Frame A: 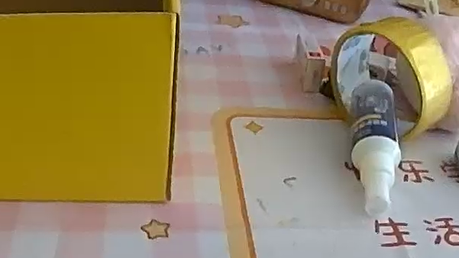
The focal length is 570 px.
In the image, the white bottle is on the right.
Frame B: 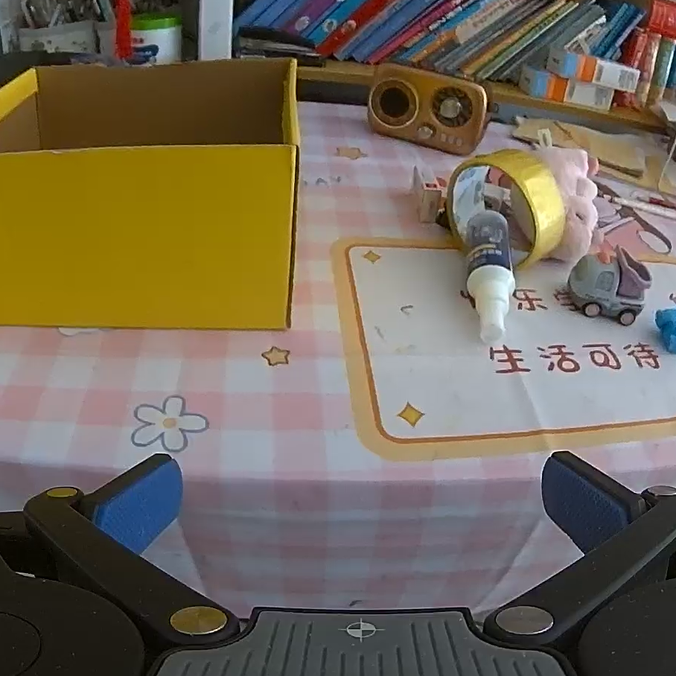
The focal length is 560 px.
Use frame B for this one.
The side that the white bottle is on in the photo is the right.
